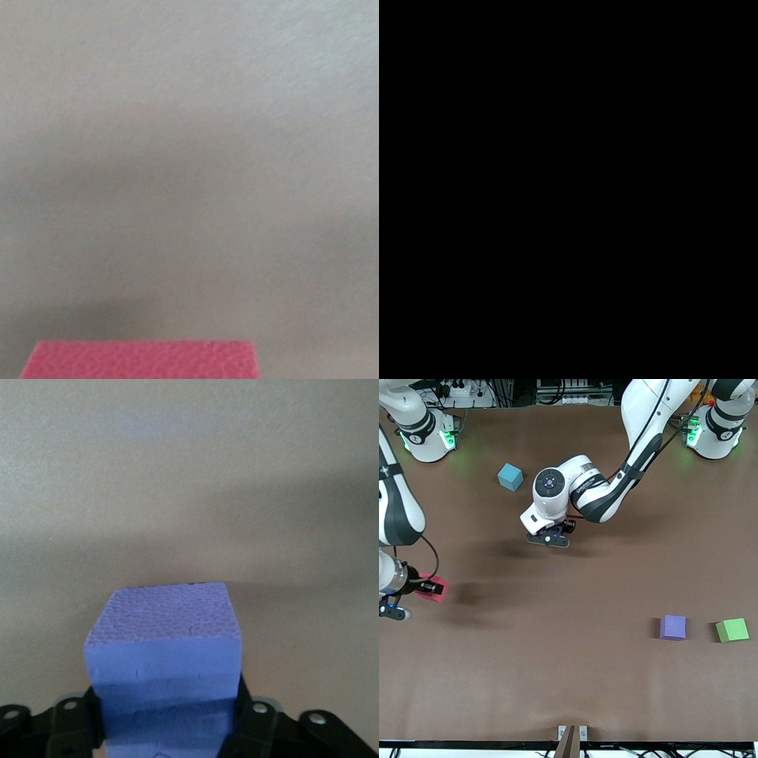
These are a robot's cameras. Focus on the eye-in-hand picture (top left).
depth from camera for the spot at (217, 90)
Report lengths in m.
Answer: It's about 0.267m away.
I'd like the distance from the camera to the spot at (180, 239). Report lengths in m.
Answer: The camera is 0.278m from the spot at (180, 239).
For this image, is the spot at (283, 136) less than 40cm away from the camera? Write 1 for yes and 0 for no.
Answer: 1
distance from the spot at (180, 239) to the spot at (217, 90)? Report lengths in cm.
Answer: Estimated: 6.7cm.
